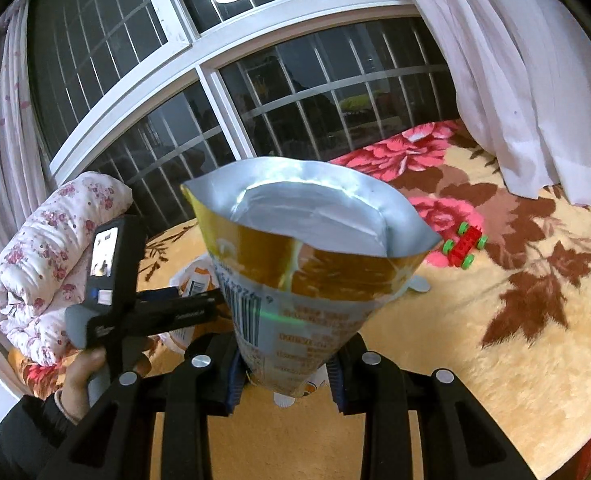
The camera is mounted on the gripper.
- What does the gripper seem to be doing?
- Gripping an open bag
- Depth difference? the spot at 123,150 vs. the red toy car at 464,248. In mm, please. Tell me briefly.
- Roughly 518 millimetres farther from the camera.
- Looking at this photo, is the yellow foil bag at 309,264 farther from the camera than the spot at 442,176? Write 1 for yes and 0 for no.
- 0
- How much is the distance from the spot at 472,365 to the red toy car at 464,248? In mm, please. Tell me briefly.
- ~156 millimetres
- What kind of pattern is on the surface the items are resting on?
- They are on a tan fabric surface with a pattern of flowers and leaves.
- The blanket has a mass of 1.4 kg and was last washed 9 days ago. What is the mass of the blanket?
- The blanket has a mass of 1.4 kg.
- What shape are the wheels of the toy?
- Round
